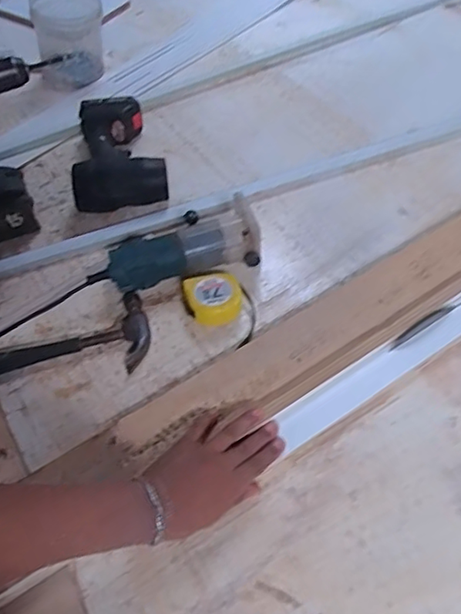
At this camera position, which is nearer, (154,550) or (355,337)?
(154,550)

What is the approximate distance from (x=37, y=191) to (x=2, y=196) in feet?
0.545

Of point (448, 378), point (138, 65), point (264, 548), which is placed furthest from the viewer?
point (138, 65)

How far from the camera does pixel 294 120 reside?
1.072 meters

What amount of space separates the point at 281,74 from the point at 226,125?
0.228m

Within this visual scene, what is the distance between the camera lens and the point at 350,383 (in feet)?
2.290

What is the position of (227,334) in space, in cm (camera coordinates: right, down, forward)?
(-0.6, 3.7, 78.0)

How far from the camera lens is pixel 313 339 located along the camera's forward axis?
73.4 centimetres

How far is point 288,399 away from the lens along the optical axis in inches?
26.91

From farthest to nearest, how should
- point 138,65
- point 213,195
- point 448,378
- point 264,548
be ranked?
point 138,65, point 213,195, point 448,378, point 264,548

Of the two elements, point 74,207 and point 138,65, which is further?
point 138,65

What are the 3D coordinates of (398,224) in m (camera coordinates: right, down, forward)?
(0.263, -0.132, 0.884)

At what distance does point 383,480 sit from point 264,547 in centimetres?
15.2

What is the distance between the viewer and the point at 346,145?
3.302 feet

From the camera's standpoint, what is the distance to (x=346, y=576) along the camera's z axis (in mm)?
595

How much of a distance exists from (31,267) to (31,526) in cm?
51.4

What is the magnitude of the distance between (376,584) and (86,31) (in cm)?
121.0

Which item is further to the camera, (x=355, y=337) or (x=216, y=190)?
(x=216, y=190)

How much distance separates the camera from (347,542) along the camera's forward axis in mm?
612

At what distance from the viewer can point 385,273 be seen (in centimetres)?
79.8

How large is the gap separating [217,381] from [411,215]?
433mm

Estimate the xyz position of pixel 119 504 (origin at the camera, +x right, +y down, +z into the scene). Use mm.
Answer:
(-101, 176, 509)

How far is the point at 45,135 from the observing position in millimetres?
1078
